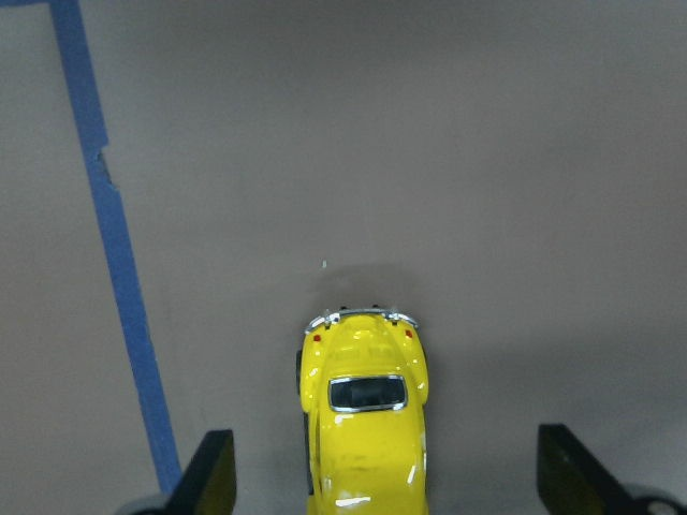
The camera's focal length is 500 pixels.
Aiming the tool tip at the car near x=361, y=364 without moving forward requires 0.7 cm to the left and 2.0 cm up.
The remaining forward travel before the fingers are even with the car is 1.3 cm.
